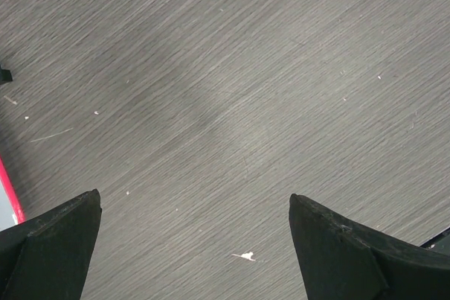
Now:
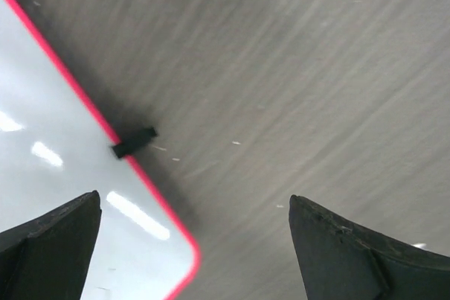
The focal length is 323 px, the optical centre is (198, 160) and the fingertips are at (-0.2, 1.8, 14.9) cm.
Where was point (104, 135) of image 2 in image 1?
out of view
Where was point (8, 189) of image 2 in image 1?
out of view
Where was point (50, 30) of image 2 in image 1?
out of view
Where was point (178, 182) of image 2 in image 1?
[23, 146]
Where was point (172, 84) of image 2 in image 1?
[43, 33]
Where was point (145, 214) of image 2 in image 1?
out of view
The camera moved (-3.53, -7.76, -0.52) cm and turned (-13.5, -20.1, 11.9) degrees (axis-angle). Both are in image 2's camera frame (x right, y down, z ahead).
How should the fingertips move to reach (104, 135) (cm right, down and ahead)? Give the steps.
Same point in image 1: out of view, so can't triangulate
Depth ~ 25.4 cm
Right of the camera = (x - centre x) * depth / focal length = (104 - 198) * 25.4 / 323 = -7.4 cm
Down from the camera = (y - centre y) * depth / focal length = (135 - 160) * 25.4 / 323 = -2.0 cm
Offset = (right, down, depth) - fingertips = (-7.4, -2.0, 25.4) - (-0.2, 1.8, 14.9) = (-7.2, -3.8, 10.5) cm
Between the fingers? no
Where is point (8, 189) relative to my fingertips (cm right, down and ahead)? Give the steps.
Same point in image 1: out of view, so can't triangulate
Depth ~ 30.3 cm
Right of the camera ~ -18.1 cm
Down from the camera ~ 2.7 cm
Offset = (right, down, depth) - fingertips = (-18.1, 2.7, 30.3) - (-0.2, 1.8, 14.9) = (-17.9, 0.9, 15.4) cm
Between the fingers? no
